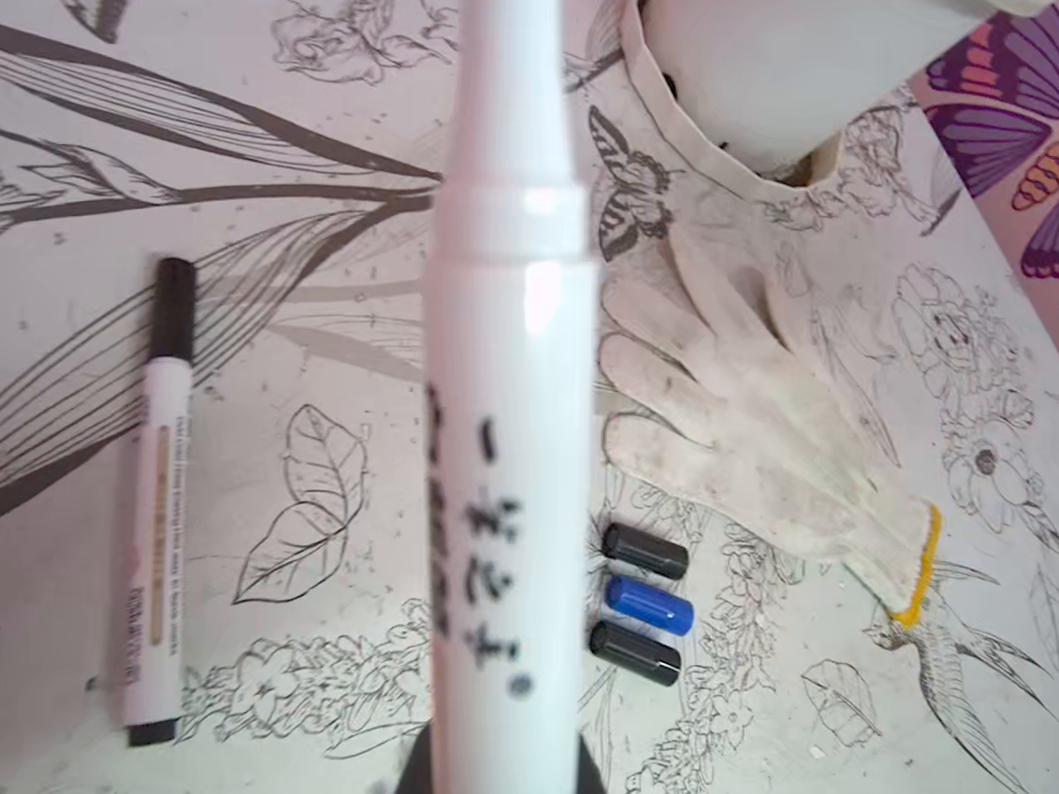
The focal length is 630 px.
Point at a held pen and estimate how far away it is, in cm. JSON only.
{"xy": [510, 362], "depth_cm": 4.6}
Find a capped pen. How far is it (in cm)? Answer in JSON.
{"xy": [158, 498], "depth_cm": 18.6}
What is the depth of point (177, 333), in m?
0.202
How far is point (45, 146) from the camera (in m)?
0.213
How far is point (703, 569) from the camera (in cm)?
27.7
